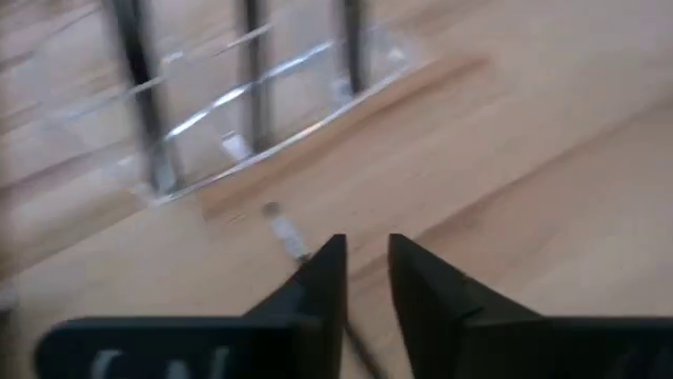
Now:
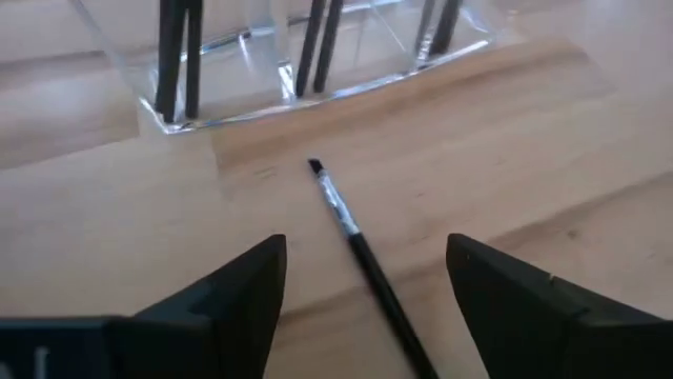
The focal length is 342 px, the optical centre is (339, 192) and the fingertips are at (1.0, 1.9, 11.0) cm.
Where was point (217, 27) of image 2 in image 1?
[182, 110]
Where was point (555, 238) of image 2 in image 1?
[459, 231]
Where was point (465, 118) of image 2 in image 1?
[389, 141]
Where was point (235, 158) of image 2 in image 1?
[214, 212]
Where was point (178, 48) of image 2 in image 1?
[154, 136]
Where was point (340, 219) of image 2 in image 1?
[293, 245]
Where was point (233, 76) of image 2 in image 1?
[201, 148]
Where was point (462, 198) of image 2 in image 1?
[389, 209]
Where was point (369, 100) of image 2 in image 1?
[312, 142]
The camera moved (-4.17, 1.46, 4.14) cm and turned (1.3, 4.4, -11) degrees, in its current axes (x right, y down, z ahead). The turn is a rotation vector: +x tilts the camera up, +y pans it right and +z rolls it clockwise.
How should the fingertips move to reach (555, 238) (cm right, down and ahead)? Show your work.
Match in image 1: (459, 231)
Lens distortion: small
Corrected for the turn = (459, 231) rotated by (-1.3, -4.4, 11) degrees = (421, 257)
Disparity in x = 421 - 555 = -134 px
Pixels from centre = 421 - 339 = 82 px
Depth = (focal length * move right - pixels from centre * move ahead) / disparity = (342 * (-4.17) - 82 * 4.14) / (-134) = (-1426.14 - 339.48) / (-134) = -1765.62 / (-134) = 13.2 cm
Right of the camera = (x - centre x) * depth / focal length = (555 - 339) * 13.2 / 342 = 8.3 cm
Down from the camera = (y - centre y) * depth / focal length = (238 - 192) * 13.2 / 342 = 1.8 cm
From the fingertips = (right, down, depth) - fingertips = (8.3, 1.8, 13.2) - (1.0, 1.9, 11.0) = (7.3, -0.1, 2.2) cm
Would the fingertips close on that exact spot? no
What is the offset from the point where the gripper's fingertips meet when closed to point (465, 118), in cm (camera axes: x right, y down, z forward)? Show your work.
Match in image 1: (389, 141)
Lens distortion: small
Corrected for the turn = (389, 141) rotated by (-1.3, -4.4, 11) degrees = (370, 157)
Disparity in x = 370 - 465 = -95 px
Pixels from centre = 370 - 339 = 31 px
Depth = (focal length * move right - pixels from centre * move ahead) / disparity = (342 * (-4.17) - 31 * 4.14) / (-95) = (-1426.14 - 128.34) / (-95) = -1554.48 / (-95) = 16.4 cm
Right of the camera = (x - centre x) * depth / focal length = (465 - 339) * 16.4 / 342 = 6.0 cm
Down from the camera = (y - centre y) * depth / focal length = (118 - 192) * 16.4 / 342 = -3.5 cm
From the fingertips = (right, down, depth) - fingertips = (6.0, -3.5, 16.4) - (1.0, 1.9, 11.0) = (5.0, -5.4, 5.4) cm
Would the fingertips close on that exact spot? no
